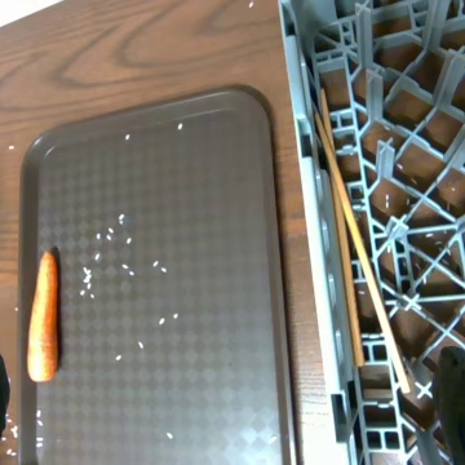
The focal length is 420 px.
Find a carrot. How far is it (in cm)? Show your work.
Position in the image: (41, 350)
Opposite edges: (42, 257), (42, 381)
Size in pixels = 381 - 257 = 124 px
Real size ≈ 13.2 cm
Depth = focal length · real size / size in pixels = 420 · 13.2 / 124 = 44.7 cm
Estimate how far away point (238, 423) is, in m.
0.382
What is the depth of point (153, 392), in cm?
41.5
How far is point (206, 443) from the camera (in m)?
0.389
